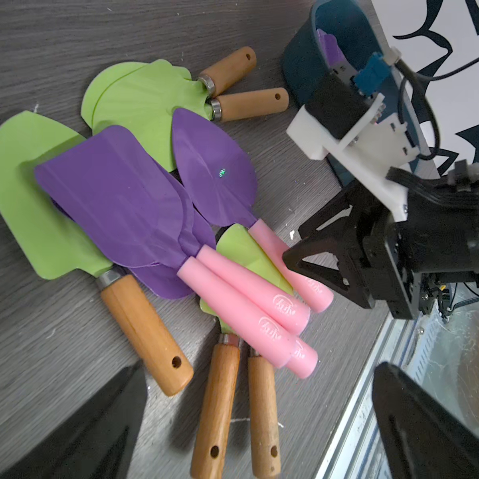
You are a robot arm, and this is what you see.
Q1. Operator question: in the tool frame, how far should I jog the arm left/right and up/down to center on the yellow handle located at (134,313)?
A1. 7.6 cm left, 3.2 cm down

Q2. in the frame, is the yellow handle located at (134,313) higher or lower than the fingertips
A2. higher

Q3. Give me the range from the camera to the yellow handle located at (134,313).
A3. 16.9 cm

